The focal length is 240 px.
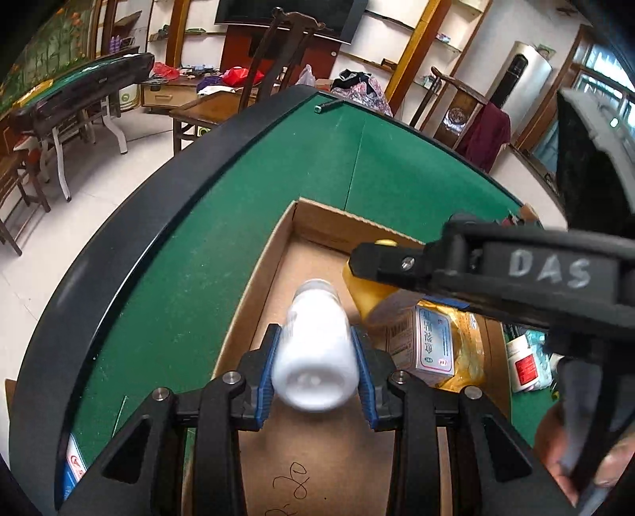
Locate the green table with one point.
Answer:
[179, 278]

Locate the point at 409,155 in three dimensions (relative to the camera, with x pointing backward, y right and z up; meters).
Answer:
(-0.405, 0.175, 0.211)

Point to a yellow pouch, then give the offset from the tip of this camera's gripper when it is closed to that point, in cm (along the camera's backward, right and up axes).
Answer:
(468,341), offset (-2.3, 11.6, -2.2)

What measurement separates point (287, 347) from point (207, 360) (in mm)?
71

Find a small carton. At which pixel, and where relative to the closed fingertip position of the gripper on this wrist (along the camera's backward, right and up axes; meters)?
[433, 341], offset (-0.003, 0.072, -0.011)

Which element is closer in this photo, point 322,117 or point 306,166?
point 306,166

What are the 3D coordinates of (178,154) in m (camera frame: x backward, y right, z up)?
(-0.222, -0.155, 0.128)

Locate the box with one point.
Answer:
(278, 254)

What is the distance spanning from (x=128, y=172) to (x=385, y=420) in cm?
175.0

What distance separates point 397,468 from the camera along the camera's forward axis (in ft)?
0.14

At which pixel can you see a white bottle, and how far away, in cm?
(316, 353), 8.4 cm

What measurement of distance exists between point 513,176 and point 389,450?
2.13 m

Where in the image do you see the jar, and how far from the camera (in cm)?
(365, 290), 12.7 cm

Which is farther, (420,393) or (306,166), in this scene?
(306,166)

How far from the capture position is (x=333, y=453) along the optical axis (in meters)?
0.11

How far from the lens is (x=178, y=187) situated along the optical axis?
192 millimetres

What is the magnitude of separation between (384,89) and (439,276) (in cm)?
224.7

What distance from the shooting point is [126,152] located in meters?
1.22

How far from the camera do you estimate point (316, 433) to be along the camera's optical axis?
0.388 ft

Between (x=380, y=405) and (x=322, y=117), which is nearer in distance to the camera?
(x=380, y=405)

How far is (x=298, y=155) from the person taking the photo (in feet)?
0.94

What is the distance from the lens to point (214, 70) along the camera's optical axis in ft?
5.30

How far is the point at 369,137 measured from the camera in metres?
0.40
